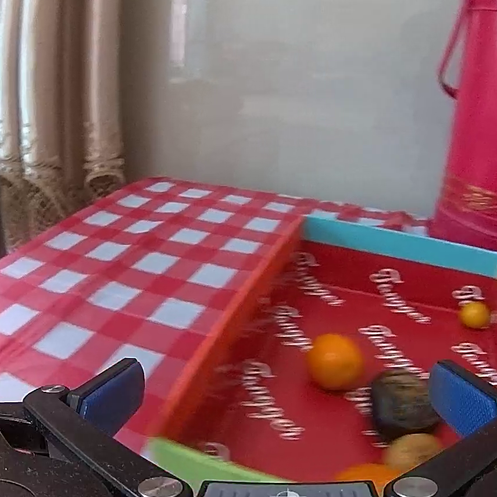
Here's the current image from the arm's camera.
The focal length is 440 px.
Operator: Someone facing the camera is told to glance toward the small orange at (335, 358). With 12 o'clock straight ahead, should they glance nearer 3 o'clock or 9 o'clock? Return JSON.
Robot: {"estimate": "9 o'clock"}
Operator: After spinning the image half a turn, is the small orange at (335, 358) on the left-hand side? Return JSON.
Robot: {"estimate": "yes"}
